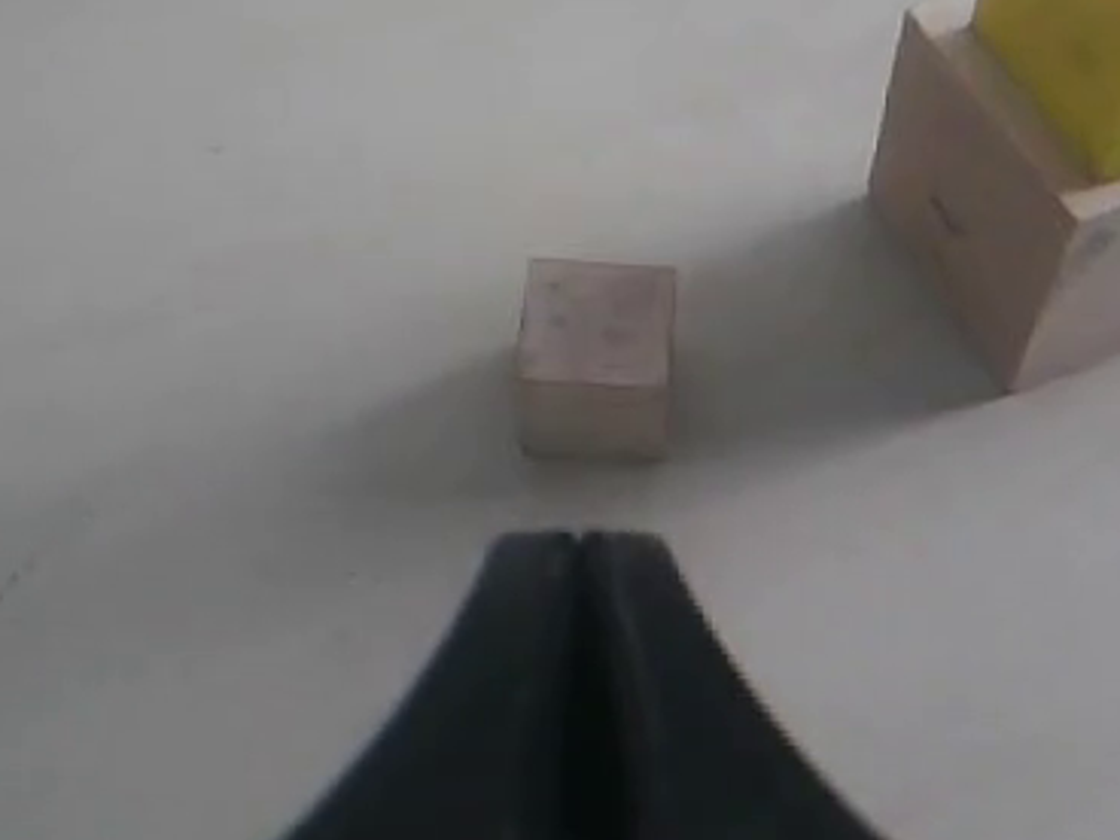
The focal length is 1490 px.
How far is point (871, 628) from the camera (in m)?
0.378
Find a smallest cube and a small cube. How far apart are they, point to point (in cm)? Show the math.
Smallest cube: at (598, 321), depth ≈ 39.0 cm
Small cube: at (1057, 269), depth ≈ 37.0 cm
Offset across the image ≈ 11.4 cm
Depth offset = 39.0 − 37.0 = 2.0 cm
Distance = √(offset across the image² + depth offset²) = √(11.4² + 2.0²) = 11.6 cm
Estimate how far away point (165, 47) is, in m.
0.508
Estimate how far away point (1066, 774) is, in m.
0.356
